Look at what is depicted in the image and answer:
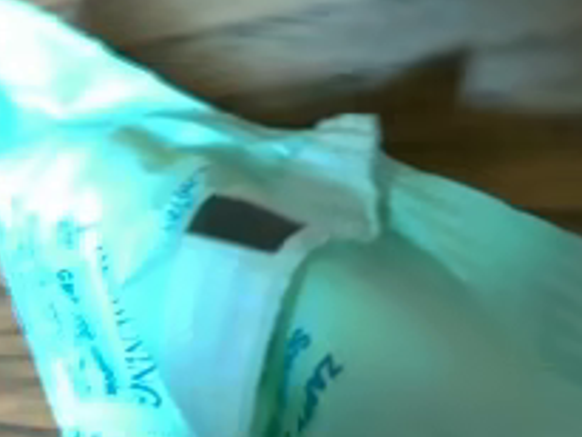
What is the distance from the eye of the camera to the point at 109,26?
120mm

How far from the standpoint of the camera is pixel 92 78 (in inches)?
4.46

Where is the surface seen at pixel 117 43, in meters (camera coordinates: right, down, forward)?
(-0.022, -0.023, 0.120)

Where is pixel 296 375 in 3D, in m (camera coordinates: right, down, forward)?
(0.001, 0.014, 0.083)

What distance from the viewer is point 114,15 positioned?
11.9 cm

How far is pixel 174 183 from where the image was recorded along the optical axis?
0.323 feet

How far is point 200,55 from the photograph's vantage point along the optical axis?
117mm

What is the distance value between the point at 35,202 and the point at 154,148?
1.7 cm

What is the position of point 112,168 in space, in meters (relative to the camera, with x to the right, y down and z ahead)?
(-0.020, -0.006, 0.103)

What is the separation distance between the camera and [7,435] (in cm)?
14.1

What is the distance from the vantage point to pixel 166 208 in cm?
9.7

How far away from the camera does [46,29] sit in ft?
0.374

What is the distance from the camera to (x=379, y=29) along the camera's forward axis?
4.32 inches
